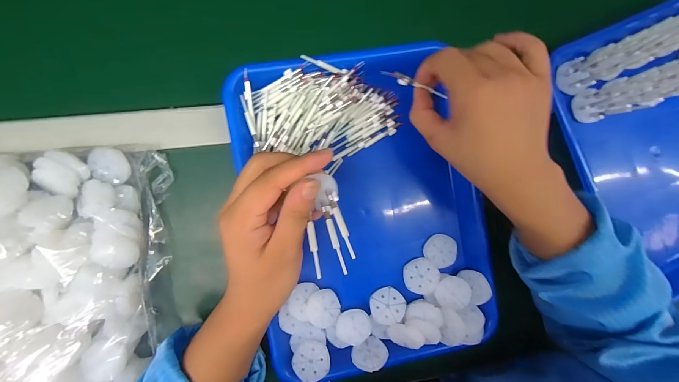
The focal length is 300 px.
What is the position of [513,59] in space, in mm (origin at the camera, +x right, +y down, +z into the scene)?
(145, -110, 250)

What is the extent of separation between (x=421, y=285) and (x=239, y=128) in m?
0.257

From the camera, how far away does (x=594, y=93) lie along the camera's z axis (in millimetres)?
337

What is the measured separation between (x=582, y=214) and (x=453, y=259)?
0.422 feet

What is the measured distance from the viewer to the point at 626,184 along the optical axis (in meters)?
0.374

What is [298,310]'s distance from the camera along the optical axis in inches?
12.17

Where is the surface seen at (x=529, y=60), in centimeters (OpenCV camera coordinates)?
(16.0, -10.9, 25.3)

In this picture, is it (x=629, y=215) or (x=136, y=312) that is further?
(x=629, y=215)

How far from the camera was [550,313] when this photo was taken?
312mm

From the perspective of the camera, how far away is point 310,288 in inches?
12.68

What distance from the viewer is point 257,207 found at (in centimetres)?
21.6

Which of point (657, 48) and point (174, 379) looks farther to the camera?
point (657, 48)

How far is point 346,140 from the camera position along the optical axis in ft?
1.075

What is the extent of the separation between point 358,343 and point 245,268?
0.174m

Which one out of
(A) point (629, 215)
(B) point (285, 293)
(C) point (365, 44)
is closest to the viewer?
(B) point (285, 293)

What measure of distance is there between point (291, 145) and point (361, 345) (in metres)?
0.229

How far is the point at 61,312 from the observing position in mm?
274

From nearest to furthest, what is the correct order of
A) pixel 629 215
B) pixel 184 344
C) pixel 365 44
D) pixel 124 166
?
1. pixel 184 344
2. pixel 124 166
3. pixel 629 215
4. pixel 365 44

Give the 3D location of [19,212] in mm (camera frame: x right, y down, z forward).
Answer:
(-288, 20, 271)

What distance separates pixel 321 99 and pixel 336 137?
42 millimetres

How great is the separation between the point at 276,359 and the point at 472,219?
0.256 m

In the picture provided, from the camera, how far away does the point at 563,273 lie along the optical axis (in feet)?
0.879
